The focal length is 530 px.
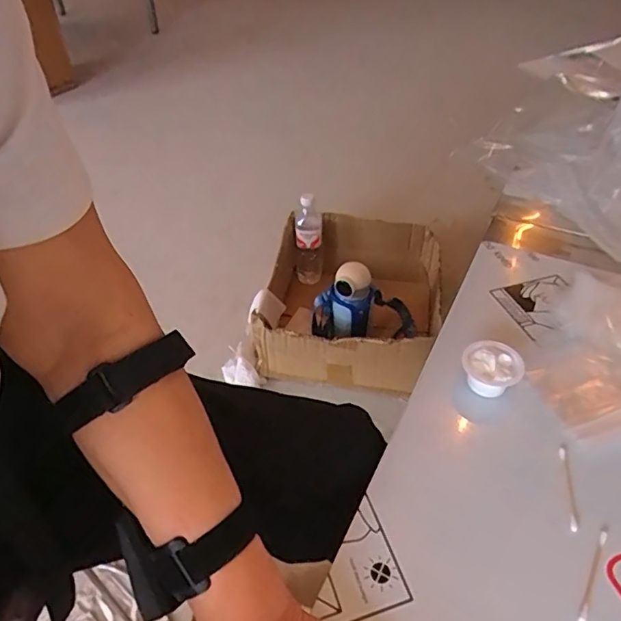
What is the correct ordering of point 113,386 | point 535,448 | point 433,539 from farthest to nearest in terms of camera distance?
1. point 535,448
2. point 433,539
3. point 113,386

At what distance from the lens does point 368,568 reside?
1.232 ft

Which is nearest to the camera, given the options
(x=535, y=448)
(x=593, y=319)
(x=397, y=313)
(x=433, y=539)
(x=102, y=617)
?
(x=433, y=539)

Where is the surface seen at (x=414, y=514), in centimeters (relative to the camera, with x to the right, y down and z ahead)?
(8.1, 15.9, 41.1)

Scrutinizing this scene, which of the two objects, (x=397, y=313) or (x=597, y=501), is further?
(x=397, y=313)

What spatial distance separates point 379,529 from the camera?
0.396m

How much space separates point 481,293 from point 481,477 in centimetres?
21.9

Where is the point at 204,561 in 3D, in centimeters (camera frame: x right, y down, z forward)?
(-6.1, 14.6, 30.6)

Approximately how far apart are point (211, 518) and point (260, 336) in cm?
68.2

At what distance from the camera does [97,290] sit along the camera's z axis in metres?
0.287

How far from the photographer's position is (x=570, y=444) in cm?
43.8

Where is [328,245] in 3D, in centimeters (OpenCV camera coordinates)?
(4.3, -15.4, 124.5)

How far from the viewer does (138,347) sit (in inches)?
12.27

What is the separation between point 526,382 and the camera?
1.610 ft

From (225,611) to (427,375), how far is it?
28.3cm

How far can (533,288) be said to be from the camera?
0.582 metres

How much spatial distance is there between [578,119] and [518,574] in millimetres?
713

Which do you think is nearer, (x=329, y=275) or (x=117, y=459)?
(x=117, y=459)

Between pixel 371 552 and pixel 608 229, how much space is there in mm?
489

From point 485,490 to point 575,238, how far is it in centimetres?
37.6

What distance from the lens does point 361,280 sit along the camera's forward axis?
99.2cm

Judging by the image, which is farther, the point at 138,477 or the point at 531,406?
the point at 531,406

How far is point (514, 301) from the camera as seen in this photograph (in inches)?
22.74
